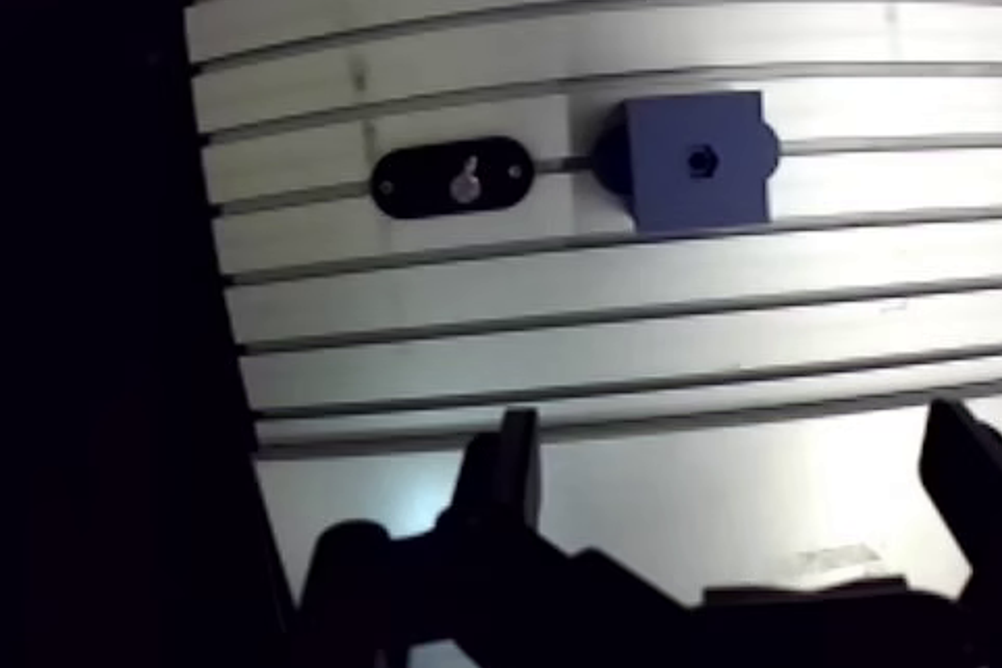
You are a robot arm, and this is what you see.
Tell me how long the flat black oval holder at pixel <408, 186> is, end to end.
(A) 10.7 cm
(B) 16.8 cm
A

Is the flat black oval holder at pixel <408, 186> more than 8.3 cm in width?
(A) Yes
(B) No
B

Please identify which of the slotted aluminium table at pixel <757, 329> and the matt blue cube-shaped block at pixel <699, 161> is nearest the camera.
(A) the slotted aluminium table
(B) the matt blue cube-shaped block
B

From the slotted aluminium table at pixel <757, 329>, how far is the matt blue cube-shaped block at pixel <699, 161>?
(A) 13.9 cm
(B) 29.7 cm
A

